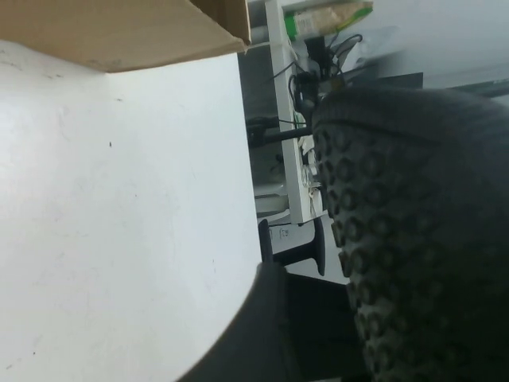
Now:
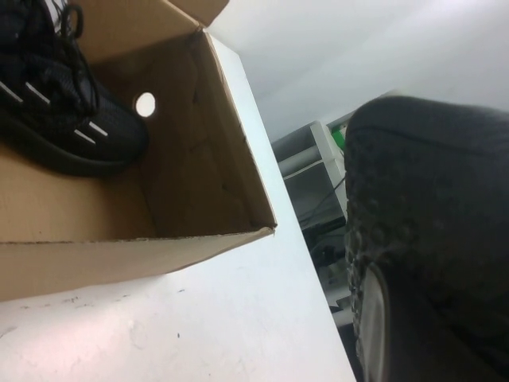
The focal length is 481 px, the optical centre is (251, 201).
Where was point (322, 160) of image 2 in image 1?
[269, 42]
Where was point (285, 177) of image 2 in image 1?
hidden
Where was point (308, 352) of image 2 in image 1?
[228, 212]
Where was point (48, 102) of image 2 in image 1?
out of view
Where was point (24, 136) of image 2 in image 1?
out of view
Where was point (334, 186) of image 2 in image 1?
[274, 74]
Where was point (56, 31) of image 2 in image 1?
out of view
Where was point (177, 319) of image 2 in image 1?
[111, 127]
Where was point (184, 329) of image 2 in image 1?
[117, 141]
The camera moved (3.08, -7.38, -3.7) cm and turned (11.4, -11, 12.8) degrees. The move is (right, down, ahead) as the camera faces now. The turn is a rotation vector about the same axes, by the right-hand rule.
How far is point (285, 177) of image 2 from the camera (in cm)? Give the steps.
In image 1: hidden, so can't triangulate
Depth ≈ 140.7 cm
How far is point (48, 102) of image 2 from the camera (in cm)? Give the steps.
In image 1: out of view, so can't triangulate
Depth ≈ 32.9 cm
